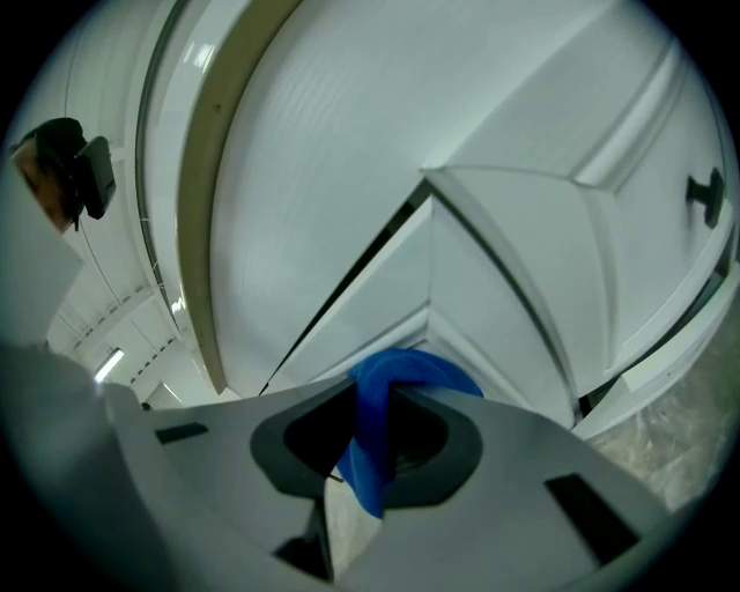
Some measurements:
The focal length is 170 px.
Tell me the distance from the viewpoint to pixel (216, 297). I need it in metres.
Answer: 0.128 m
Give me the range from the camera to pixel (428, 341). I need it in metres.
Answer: 0.093 m
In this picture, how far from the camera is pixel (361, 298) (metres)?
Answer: 0.087 m
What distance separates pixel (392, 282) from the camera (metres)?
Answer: 0.078 m
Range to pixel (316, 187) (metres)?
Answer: 0.062 m
